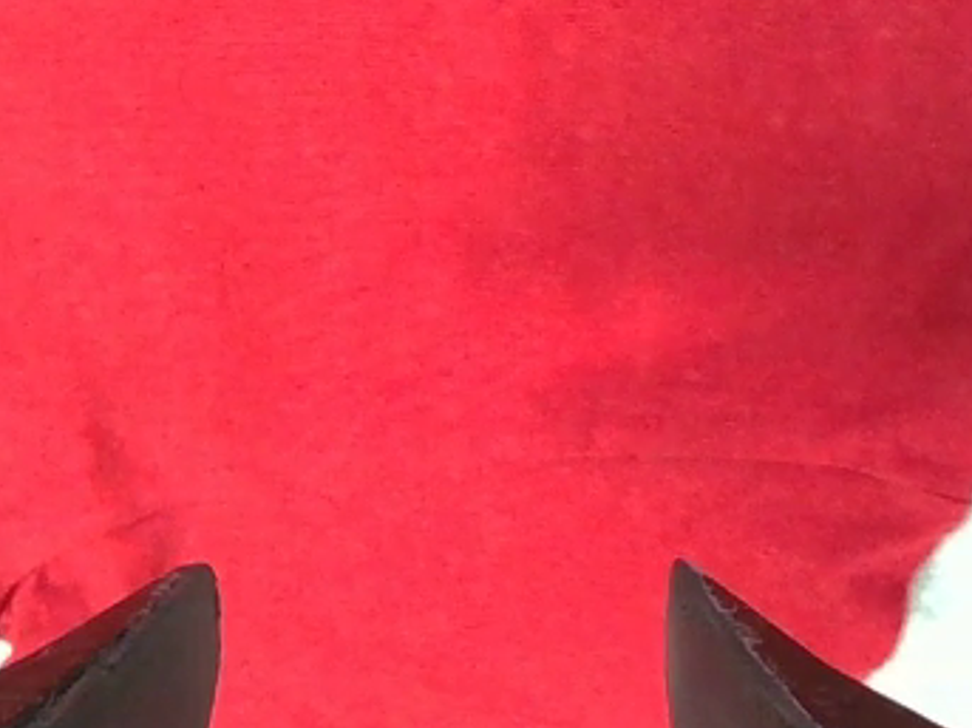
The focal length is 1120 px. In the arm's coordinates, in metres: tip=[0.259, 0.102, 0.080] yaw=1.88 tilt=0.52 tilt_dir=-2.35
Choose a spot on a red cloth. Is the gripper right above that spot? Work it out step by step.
Red cloth: at (437, 211)
Going straight down, the gripper lands at: (549, 410)
Error right in the picture ≈ -0.021 m
Error up in the picture ≈ 0.036 m
Picture right, in the arm's axes = (cos(yaw), sin(yaw)) = (cos(1.88), sin(1.88)) = (-0.304, 0.953)
Picture up, in the arm's axes = (-sin(yaw), cos(yaw)) = (-0.953, -0.304)
Move = error right × picture right + error up × picture up = -0.021 × (-0.304, 0.953) + 0.036 × (-0.953, -0.304) = (-0.028, -0.031) m
Goal = tip + move = (0.259, 0.102) + (-0.028, -0.031) = (0.231, 0.071) m
Distance to move = √((-0.028)² + (-0.031)²) = 0.042 m
Lined up (within 0.02 m)? 0.042 ≥ 0.02, so no
